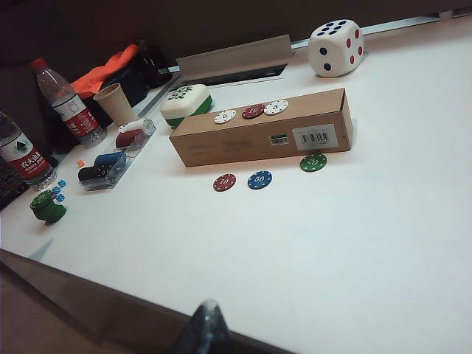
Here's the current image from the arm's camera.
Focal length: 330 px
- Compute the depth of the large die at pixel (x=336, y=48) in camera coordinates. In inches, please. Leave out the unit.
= 24.2
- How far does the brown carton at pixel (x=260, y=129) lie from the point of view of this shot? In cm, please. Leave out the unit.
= 50.2
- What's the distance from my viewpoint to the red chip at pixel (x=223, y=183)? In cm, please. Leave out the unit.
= 52.9
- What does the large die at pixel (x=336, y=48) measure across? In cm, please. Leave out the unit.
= 10.7
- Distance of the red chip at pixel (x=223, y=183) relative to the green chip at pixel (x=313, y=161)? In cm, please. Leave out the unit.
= 14.3
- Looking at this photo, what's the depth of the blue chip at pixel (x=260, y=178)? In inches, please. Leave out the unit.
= 19.8
